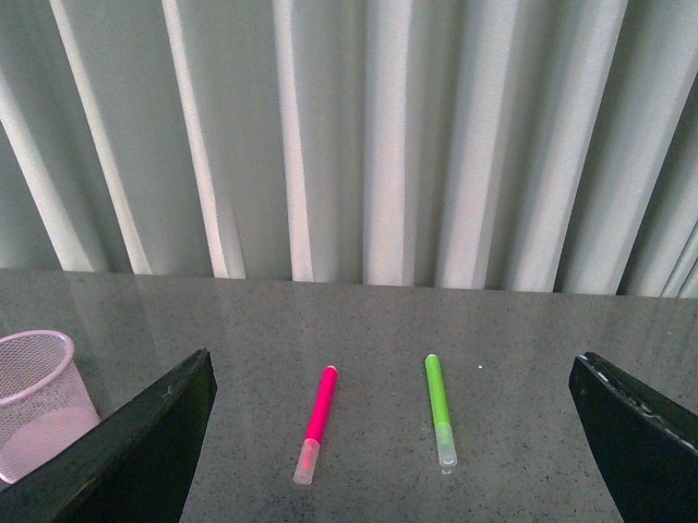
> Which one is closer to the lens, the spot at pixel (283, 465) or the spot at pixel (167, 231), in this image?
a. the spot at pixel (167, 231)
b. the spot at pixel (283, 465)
b. the spot at pixel (283, 465)
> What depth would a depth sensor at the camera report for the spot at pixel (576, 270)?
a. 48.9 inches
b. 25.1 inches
b. 25.1 inches
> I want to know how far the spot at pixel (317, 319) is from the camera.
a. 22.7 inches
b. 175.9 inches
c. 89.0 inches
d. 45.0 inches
a. 22.7 inches
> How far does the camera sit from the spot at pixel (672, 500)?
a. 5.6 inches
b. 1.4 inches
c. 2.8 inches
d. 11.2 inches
c. 2.8 inches
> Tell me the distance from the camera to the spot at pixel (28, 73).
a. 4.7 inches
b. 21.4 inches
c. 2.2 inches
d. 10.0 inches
b. 21.4 inches
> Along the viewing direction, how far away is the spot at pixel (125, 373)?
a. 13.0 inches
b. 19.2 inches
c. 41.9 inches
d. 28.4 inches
b. 19.2 inches
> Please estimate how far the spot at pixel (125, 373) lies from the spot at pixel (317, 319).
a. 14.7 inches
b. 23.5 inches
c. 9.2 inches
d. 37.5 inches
c. 9.2 inches
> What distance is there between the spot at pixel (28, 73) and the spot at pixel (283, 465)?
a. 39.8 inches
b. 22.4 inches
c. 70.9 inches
b. 22.4 inches
